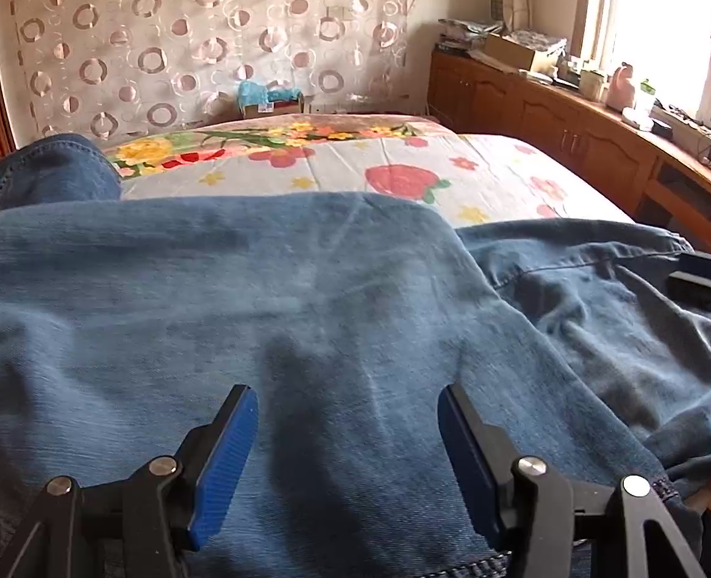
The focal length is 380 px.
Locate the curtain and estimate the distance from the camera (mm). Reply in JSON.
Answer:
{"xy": [211, 14], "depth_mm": 1395}

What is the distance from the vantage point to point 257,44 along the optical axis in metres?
1.59

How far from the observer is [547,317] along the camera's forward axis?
0.664 ft

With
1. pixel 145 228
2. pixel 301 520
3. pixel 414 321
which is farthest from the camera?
pixel 414 321

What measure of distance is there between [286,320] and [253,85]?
1.94m

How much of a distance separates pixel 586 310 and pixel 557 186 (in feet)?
0.70

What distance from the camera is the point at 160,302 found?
147 millimetres

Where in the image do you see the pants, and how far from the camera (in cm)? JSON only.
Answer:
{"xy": [247, 319], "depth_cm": 15.9}

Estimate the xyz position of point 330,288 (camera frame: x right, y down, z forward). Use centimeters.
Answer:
(-1.2, 0.0, 18.2)

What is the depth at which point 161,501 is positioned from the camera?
6.0 cm

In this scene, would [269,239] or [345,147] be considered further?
[345,147]

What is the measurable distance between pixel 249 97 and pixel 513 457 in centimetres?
197.4

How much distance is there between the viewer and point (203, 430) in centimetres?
8.7

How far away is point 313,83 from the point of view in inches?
71.41

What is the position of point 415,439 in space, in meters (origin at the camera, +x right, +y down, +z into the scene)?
(0.023, 0.056, 0.132)

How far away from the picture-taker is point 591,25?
4.224ft

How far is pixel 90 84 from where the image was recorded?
1343 mm

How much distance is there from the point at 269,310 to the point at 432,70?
7.439ft

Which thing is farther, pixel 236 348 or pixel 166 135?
pixel 166 135
